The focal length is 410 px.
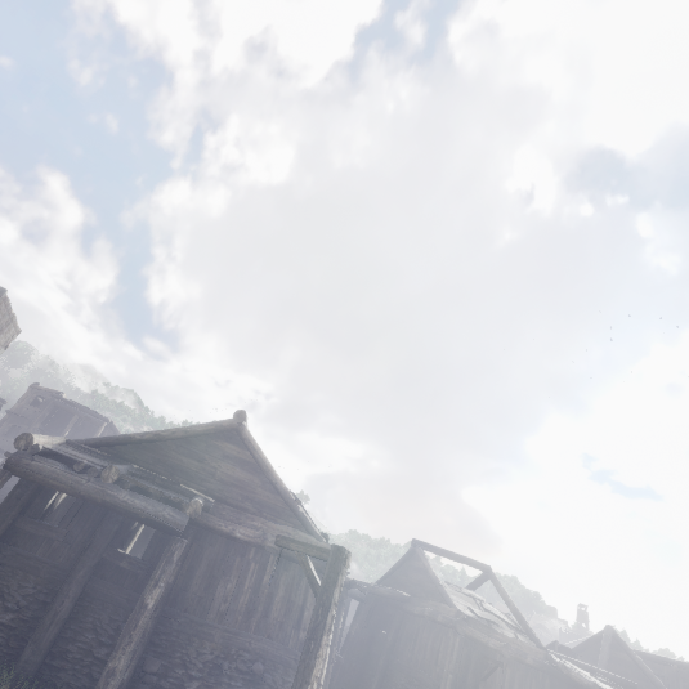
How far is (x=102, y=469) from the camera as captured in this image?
10.4 metres

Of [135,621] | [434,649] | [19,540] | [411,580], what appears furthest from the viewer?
[411,580]

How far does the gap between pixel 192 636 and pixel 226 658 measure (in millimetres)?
1073

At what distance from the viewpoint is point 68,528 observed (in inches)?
438

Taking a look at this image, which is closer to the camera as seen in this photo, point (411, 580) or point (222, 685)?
point (222, 685)

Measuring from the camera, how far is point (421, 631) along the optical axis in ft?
67.6

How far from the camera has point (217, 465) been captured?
13181 mm

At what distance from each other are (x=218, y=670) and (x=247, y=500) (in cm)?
426

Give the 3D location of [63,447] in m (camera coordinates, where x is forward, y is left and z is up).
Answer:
(11.47, 8.07, -2.95)

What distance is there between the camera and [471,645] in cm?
1891

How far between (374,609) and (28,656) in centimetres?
2003

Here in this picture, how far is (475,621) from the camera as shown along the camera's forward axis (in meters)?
19.4

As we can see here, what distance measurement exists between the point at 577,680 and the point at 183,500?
1914 centimetres

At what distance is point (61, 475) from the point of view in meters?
9.75

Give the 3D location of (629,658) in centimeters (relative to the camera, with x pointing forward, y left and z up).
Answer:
(2544, -1658, -1844)

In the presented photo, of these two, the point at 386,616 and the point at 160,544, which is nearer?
the point at 160,544

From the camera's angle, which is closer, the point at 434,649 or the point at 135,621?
the point at 135,621

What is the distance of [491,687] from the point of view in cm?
1850

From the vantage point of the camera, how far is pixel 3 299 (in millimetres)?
21747

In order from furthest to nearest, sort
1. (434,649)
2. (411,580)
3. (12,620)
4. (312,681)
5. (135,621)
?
1. (411,580)
2. (434,649)
3. (12,620)
4. (135,621)
5. (312,681)

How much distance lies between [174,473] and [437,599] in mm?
15578

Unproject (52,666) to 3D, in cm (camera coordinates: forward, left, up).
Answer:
(980, 712, -779)

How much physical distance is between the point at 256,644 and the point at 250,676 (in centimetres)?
71
